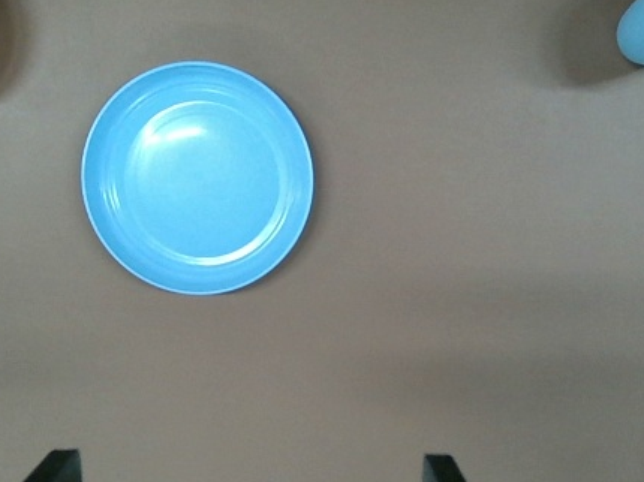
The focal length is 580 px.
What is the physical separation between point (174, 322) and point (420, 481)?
11.14 inches

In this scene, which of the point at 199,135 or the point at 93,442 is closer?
the point at 199,135

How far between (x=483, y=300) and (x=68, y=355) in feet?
1.285

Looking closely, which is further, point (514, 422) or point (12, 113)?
point (514, 422)

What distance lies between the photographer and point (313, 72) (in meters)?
0.511

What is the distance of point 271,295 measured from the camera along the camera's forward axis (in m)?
0.534

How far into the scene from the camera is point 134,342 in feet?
1.751

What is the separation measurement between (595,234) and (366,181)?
21.5cm

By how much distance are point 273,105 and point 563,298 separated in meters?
0.318

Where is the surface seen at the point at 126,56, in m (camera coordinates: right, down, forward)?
(-0.171, -0.162, 0.503)

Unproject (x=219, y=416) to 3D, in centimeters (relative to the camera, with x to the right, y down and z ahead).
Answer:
(-9.8, 16.9, 54.6)

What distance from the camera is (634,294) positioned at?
0.546 meters

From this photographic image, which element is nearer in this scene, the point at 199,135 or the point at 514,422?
the point at 199,135

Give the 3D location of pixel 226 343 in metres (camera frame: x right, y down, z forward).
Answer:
(-0.089, 0.096, 0.537)

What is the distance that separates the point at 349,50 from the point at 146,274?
26.6cm

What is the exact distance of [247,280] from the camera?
51.1cm

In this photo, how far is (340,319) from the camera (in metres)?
0.539

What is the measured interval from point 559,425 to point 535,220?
0.200 m

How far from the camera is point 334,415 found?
55.0 cm

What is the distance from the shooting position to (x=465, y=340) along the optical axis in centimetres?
54.5

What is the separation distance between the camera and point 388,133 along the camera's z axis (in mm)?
520
